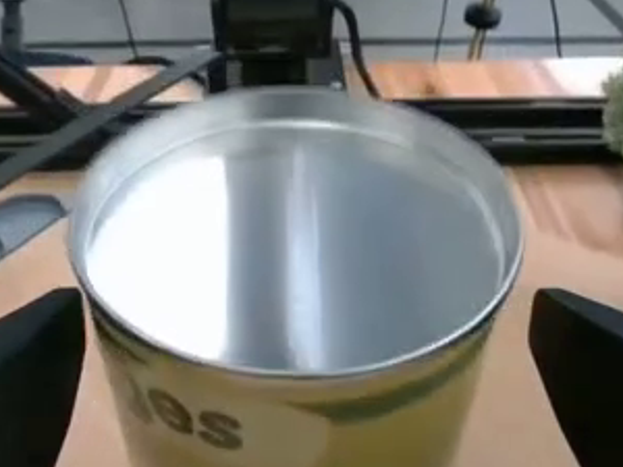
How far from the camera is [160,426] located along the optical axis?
0.322 feet

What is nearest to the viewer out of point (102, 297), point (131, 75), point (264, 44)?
point (102, 297)

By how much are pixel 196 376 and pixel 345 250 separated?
2.9 cm

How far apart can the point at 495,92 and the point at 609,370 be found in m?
0.55

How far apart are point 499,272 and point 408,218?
16 mm

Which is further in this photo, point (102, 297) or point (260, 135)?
point (260, 135)

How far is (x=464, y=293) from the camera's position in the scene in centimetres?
9.5

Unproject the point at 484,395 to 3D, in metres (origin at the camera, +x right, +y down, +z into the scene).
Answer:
(0.048, 0.045, 0.197)

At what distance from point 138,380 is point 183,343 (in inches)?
0.46

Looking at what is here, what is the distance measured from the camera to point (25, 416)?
0.08 m

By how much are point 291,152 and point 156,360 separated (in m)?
0.04

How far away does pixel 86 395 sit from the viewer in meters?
0.19

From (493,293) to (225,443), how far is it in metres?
0.04

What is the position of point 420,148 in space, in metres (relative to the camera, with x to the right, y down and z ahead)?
(0.018, -0.014, 0.113)

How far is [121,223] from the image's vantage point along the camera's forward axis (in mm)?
101

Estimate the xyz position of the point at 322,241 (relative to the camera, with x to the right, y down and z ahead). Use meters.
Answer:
(0.001, 0.001, 0.102)

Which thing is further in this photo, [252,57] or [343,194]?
[252,57]

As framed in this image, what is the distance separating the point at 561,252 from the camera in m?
0.24

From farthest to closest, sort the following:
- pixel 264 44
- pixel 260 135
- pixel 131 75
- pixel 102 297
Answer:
pixel 131 75
pixel 264 44
pixel 260 135
pixel 102 297

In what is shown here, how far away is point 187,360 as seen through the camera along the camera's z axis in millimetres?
86

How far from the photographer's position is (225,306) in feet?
0.31

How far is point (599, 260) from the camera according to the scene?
9.47 inches
